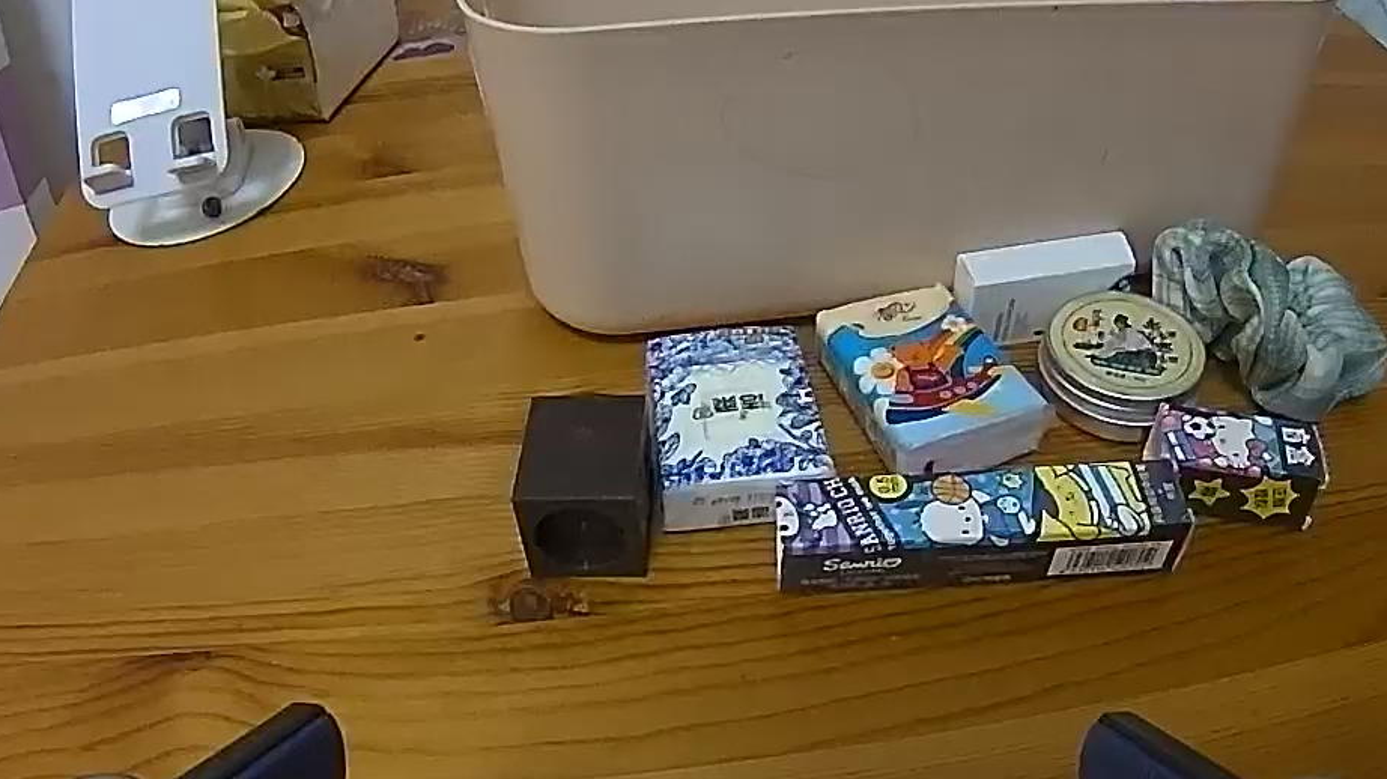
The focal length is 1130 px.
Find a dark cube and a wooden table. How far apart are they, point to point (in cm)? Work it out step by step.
Dark cube: at (579, 486), depth ≈ 28.4 cm
Wooden table: at (265, 399), depth ≈ 36.1 cm
Gap in the image plane ≈ 12.2 cm
Depth gap = 36.1 − 28.4 = 7.7 cm
Straight-line distance = √(gap in the image plane² + depth gap²) = √(12.2² + 7.7²) = 14.4 cm
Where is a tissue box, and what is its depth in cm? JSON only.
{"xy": [312, 17], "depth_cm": 47.4}
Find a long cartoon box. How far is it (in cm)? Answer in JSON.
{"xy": [983, 527], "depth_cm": 28.1}
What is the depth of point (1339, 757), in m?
0.25
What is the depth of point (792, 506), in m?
0.29
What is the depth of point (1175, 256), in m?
0.34
